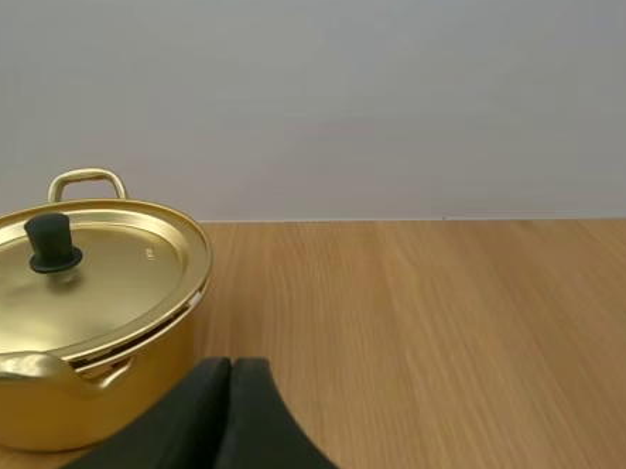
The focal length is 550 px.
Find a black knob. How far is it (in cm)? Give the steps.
Location: (55, 253)
Endpoints: (50, 214), (58, 270)
Span in pixels = sqrt((58 - 50)^2 + (270 - 214)^2) = 57 px
True span ≈ 3.0 cm
Depth = focal length * true span / span in pixels = 550 * 3.0 / 57 = 28.9 cm
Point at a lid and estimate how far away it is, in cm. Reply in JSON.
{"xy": [68, 278], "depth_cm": 28.1}
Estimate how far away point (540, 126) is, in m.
0.46
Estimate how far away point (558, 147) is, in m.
0.47
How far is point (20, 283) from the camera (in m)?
0.28
